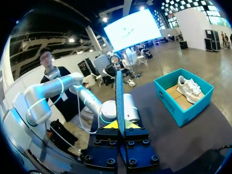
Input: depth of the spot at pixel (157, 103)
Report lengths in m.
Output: 0.54m
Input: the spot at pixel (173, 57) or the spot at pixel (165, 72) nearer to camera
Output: the spot at pixel (165, 72)
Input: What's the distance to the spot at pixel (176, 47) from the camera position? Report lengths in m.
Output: 3.80m
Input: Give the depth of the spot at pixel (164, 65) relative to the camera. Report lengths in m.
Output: 2.75m
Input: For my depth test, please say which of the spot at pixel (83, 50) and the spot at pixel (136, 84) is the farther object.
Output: the spot at pixel (83, 50)
